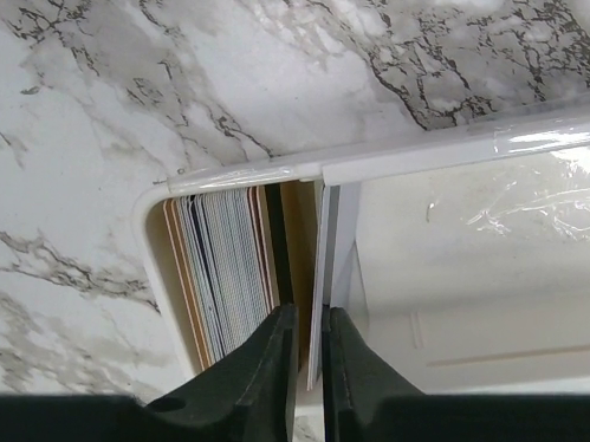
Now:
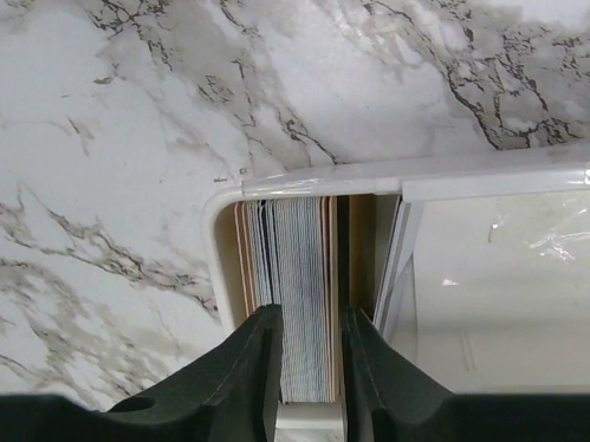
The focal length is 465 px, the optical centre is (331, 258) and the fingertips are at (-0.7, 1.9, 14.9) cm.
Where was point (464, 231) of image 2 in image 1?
[402, 212]
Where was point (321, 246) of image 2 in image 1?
[253, 236]
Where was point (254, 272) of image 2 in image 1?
[191, 269]
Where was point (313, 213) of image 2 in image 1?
[242, 204]
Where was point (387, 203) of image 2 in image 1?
[318, 190]
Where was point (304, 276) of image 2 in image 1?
[241, 268]
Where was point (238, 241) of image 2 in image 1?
[171, 239]
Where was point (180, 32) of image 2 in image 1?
[103, 36]
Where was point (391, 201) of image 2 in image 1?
[319, 186]
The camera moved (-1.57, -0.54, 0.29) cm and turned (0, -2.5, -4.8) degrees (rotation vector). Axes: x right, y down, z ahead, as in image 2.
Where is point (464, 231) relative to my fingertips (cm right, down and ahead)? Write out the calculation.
In image 1: (402, 212)
Lens distortion: small
Corrected for the turn = (402, 212) rotated by (0, 2.5, 4.8) degrees = (427, 219)
Parallax in x = 427 − 464 = -37 px
Pixels from centre = 427 − 331 = 96 px
Depth = (focal length × move right − pixels from centre × move ahead) ÷ parallax = (465 × (-1.57) − 96 × 0.29) ÷ (-37) = (-730.05 − 27.84) ÷ (-37) = -757.89 ÷ (-37) = 20.5 cm
Right of the camera = (x − centre x) × depth ÷ focal length = (464 − 331) × 20.5 ÷ 465 = 5.9 cm
Down from the camera = (y − centre y) × depth ÷ focal length = (231 − 258) × 20.5 ÷ 465 = -1.2 cm
Offset = (right, down, depth) − fingertips = (5.9, -1.2, 20.5) − (-0.7, 1.9, 14.9) = (6.6, -3.1, 5.6) cm
Would the fingertips close on that exact spot? no
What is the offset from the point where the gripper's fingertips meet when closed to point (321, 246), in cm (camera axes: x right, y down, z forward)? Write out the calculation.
In image 1: (253, 236)
Lens distortion: small
Corrected for the turn = (253, 236) rotated by (0, 2.5, 4.8) degrees = (276, 231)
Parallax in x = 276 − 321 = -45 px
Pixels from centre = 276 − 331 = -55 px
Depth = (focal length × move right − pixels from centre × move ahead) ÷ parallax = (465 × (-1.57) − (-55) × 0.29) ÷ (-45) = (-730.05 − (-15.95)) ÷ (-45) = -714.1 ÷ (-45) = 15.9 cm
Right of the camera = (x − centre x) × depth ÷ focal length = (321 − 331) × 15.9 ÷ 465 = -0.3 cm
Down from the camera = (y − centre y) × depth ÷ focal length = (246 − 258) × 15.9 ÷ 465 = -0.4 cm
Offset = (right, down, depth) − fingertips = (-0.3, -0.4, 15.9) − (-0.7, 1.9, 14.9) = (0.4, -2.3, 1.0) cm
Would the fingertips close on that exact spot? no
